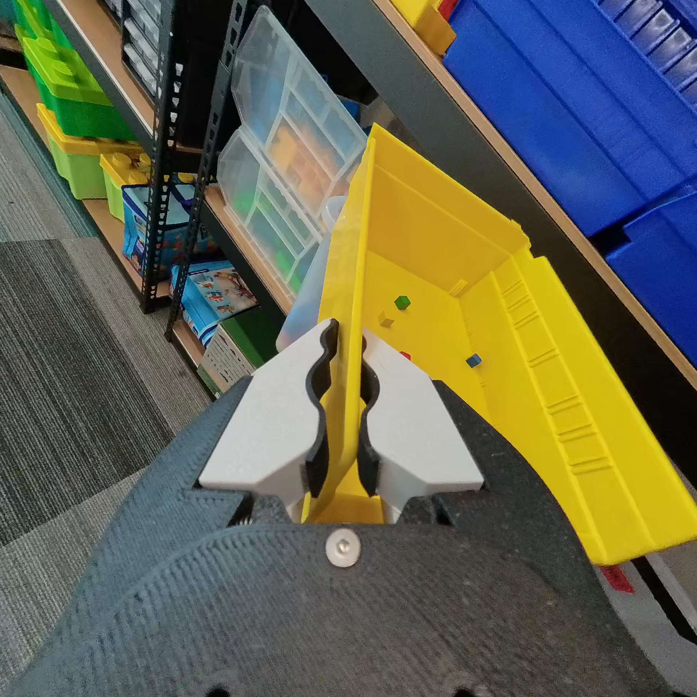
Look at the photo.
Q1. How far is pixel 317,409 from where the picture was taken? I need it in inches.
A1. about 3.3 in

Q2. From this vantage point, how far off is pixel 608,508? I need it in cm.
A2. about 18.8 cm

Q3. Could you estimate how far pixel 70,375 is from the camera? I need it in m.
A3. about 0.937 m

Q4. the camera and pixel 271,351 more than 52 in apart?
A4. no

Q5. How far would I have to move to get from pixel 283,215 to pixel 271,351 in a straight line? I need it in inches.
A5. about 16.4 in

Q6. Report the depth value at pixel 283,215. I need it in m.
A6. about 0.582 m

